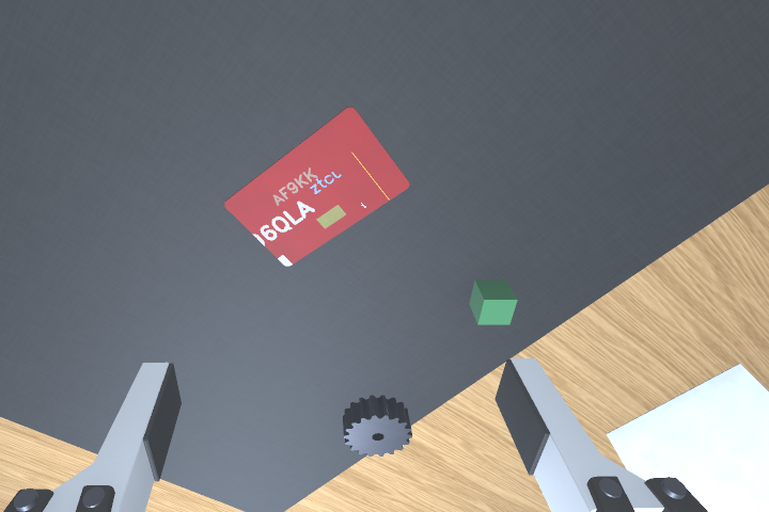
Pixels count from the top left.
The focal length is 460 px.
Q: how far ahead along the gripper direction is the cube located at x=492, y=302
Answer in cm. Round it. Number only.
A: 10
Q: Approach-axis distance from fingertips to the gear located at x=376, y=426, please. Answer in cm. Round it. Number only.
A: 11
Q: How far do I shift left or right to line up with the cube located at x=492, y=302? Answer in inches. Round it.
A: right: 4
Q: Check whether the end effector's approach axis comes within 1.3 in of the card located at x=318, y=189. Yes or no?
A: yes
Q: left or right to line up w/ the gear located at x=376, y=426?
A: right
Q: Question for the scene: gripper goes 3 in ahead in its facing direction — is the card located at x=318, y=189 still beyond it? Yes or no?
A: yes
